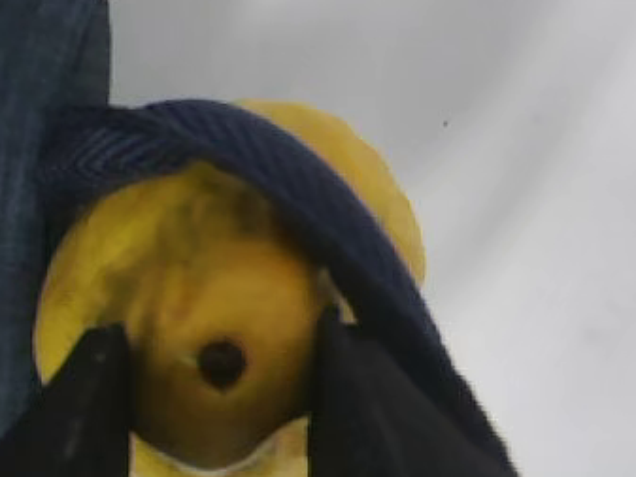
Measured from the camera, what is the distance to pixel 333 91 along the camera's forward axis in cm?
32.3

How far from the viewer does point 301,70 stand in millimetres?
323

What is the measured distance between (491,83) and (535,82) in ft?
0.048

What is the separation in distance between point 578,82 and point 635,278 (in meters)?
0.069

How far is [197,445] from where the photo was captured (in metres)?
0.116

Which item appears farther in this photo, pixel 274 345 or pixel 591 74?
pixel 591 74

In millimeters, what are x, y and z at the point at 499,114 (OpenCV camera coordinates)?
(62, -43, 324)

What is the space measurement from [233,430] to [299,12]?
0.232m

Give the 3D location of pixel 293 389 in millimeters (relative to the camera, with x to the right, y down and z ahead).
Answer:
(-3, 19, 119)

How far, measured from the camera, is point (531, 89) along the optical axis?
0.324 m

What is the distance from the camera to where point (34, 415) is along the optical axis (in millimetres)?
92

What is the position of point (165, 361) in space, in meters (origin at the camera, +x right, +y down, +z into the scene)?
(-0.019, 0.015, 0.114)

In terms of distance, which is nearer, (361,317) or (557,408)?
(361,317)

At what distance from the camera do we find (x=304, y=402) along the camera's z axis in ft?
0.400

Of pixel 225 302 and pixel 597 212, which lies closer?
pixel 225 302

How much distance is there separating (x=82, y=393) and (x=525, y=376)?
24.9 cm

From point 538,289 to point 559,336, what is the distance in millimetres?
17

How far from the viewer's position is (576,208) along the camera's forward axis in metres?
0.324

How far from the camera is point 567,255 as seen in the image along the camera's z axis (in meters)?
0.324

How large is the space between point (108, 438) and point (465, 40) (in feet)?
0.830

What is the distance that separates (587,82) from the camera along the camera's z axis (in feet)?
1.064
